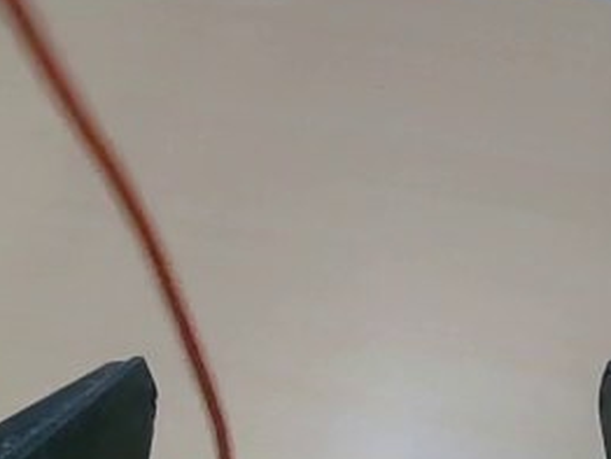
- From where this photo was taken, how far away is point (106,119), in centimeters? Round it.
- 63 cm
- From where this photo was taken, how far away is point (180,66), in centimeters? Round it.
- 66 cm
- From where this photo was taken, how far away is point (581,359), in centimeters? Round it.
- 48 cm
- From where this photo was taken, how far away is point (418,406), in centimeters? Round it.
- 47 cm
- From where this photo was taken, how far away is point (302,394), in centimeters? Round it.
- 48 cm
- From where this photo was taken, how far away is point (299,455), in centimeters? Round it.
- 45 cm
